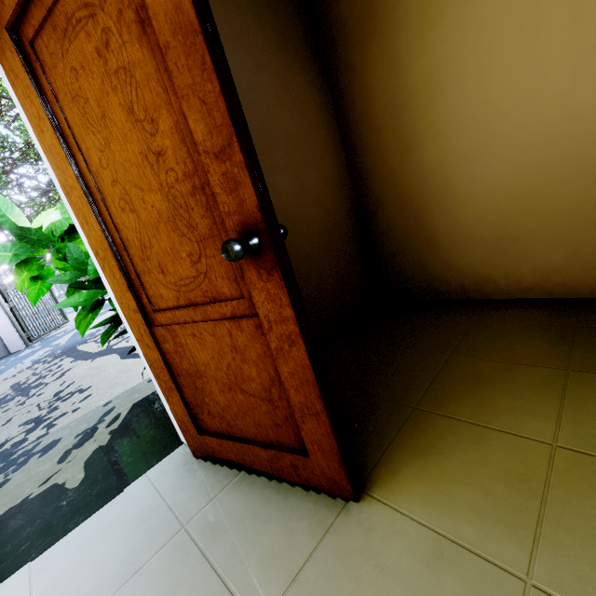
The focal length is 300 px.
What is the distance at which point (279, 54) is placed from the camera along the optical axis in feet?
7.04

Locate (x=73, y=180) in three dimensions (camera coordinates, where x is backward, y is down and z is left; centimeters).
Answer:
(-118, -46, 89)

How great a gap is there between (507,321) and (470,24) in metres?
1.82

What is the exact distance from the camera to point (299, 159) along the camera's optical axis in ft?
7.43

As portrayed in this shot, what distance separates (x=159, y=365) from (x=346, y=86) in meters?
2.49

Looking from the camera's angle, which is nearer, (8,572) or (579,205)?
(8,572)

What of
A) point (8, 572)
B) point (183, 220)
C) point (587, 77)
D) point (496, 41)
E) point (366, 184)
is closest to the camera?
point (183, 220)

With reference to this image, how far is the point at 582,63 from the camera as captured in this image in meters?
1.55

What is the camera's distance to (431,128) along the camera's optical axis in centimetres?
212

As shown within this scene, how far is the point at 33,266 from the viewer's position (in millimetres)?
2297

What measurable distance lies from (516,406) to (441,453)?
16.3 inches

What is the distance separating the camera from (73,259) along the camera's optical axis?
216 centimetres

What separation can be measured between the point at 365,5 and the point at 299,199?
1.40m

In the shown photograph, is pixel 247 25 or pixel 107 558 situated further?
pixel 247 25

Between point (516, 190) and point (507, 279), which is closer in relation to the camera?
point (516, 190)

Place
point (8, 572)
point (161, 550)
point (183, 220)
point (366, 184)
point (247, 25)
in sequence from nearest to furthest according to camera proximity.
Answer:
1. point (183, 220)
2. point (161, 550)
3. point (8, 572)
4. point (247, 25)
5. point (366, 184)

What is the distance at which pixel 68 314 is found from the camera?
16.8 m

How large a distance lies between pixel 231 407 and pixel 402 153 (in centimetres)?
220

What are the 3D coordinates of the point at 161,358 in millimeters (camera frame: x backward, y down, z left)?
(-1373, 281, 629)

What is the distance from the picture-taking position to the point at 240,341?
109cm

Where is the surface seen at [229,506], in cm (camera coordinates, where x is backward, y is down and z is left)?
(-124, 87, 29)

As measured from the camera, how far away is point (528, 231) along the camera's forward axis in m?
1.98

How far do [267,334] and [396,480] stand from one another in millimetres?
753
